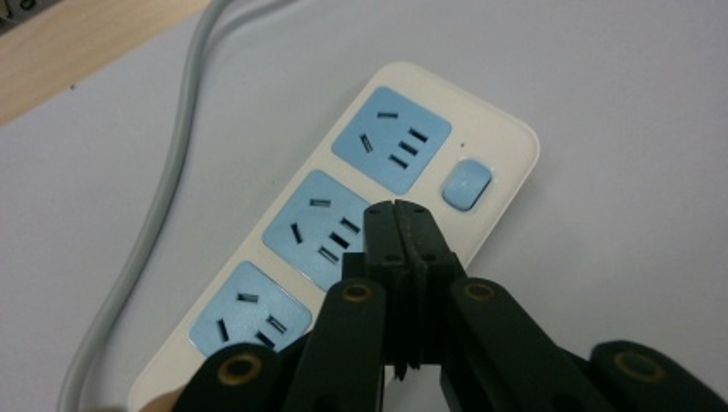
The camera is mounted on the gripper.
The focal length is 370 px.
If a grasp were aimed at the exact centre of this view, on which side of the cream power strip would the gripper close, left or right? left
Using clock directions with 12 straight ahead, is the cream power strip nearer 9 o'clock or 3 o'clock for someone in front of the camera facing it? 9 o'clock
